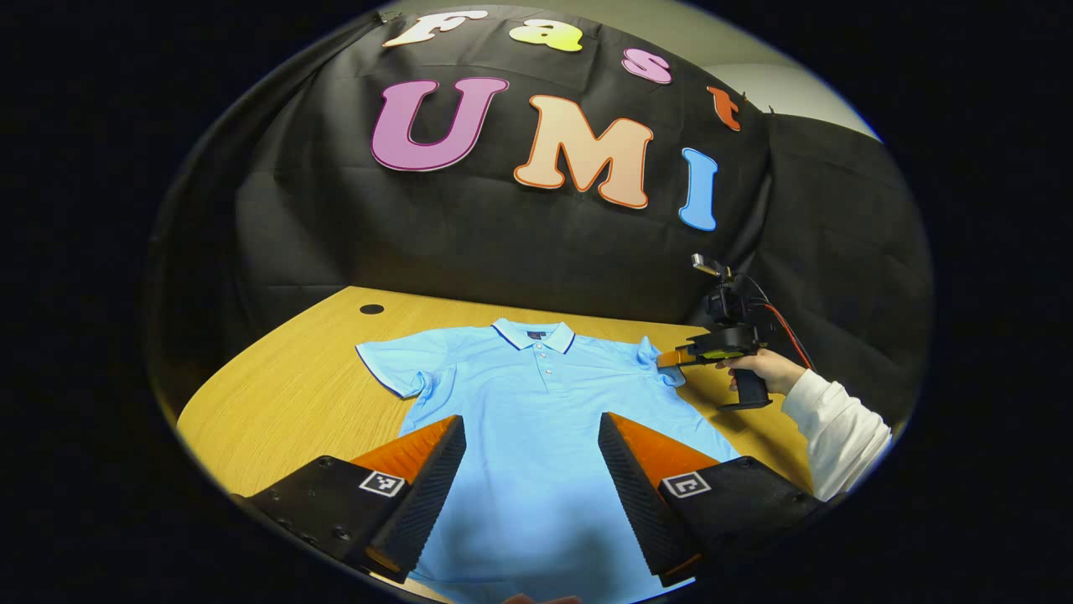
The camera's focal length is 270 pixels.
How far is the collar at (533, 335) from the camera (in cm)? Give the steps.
Actual size ≈ 14.2 cm
Edge pixels: (497, 332), (573, 339)
Size in the image = √((573 − 497)² + (339 − 332)²) = 76 px
Distance from the camera = focal length × actual size ÷ size in the image = 270 × 14.2 ÷ 76 = 50.4 cm
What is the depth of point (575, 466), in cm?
20.8
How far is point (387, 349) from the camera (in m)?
0.348
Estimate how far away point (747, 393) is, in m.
0.246
